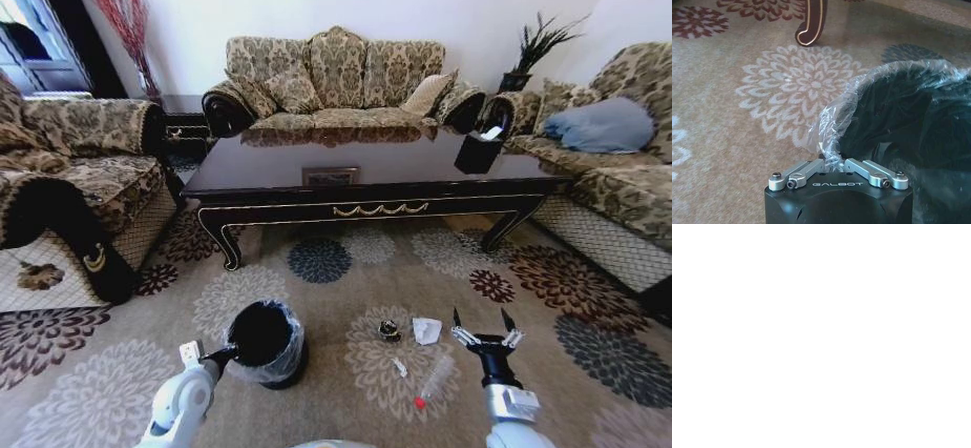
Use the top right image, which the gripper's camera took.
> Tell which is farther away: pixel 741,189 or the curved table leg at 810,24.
The curved table leg at 810,24, I'd say.
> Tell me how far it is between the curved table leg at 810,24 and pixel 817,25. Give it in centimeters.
It's about 2.8 centimeters.
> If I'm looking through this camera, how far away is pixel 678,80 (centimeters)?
Roughly 49.0 centimeters from the viewpoint.
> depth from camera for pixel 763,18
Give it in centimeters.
Roughly 75.8 centimeters from the viewpoint.
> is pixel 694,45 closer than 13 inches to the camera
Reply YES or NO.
NO.
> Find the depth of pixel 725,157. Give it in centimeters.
Its depth is about 39.1 centimeters.
